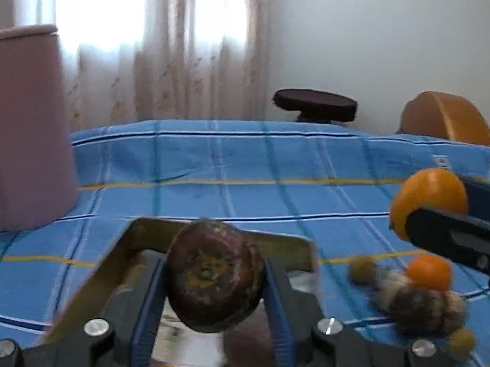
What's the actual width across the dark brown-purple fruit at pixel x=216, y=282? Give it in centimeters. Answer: 3cm
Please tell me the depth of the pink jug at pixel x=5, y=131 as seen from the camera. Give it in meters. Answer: 0.27m
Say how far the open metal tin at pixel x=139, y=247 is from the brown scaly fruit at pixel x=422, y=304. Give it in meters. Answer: 0.23m
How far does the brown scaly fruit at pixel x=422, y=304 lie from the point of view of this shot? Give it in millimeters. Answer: 185mm
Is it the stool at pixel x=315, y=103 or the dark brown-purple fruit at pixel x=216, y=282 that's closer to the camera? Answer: The dark brown-purple fruit
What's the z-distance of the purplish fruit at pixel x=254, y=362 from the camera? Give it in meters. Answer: 0.15m
